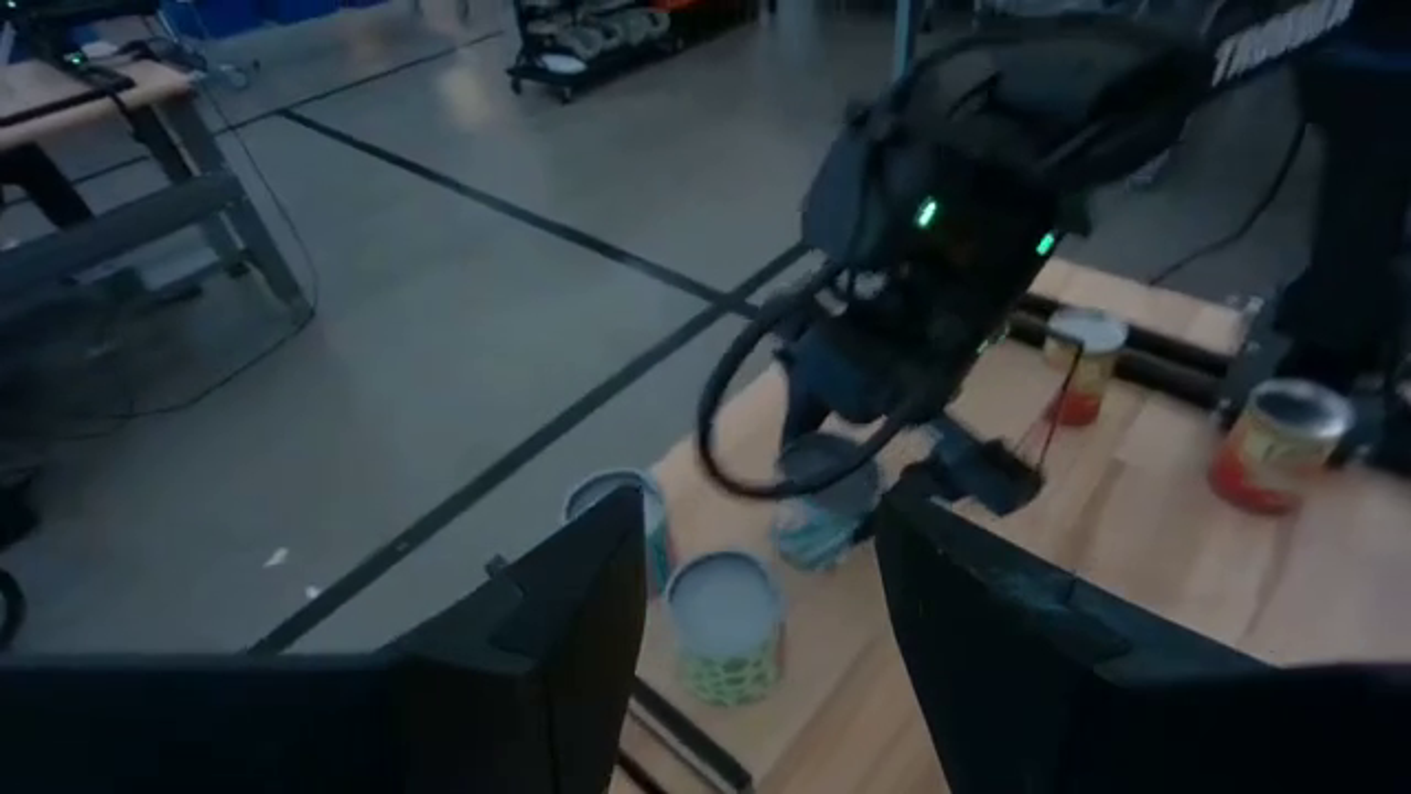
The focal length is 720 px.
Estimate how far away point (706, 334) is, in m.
2.35
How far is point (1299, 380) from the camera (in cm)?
66.1
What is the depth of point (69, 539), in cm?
188.3
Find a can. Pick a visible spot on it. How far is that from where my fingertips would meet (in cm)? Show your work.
Where the fingertips would meet: at (776, 528), depth: about 11.0 cm
Can: at (1295, 420), depth: about 58.7 cm
Ahead = object depth - fingertip depth = 58.7 - 11.0 = 47.7 cm
Right of the fingertips: about 47.6 cm
Down from the fingertips: about -0.5 cm
Total distance = sqrt(ahead^2 + right^2 + down^2) = sqrt(47.7^2 + 47.6^2 + (-0.5)^2) = 67.4 cm
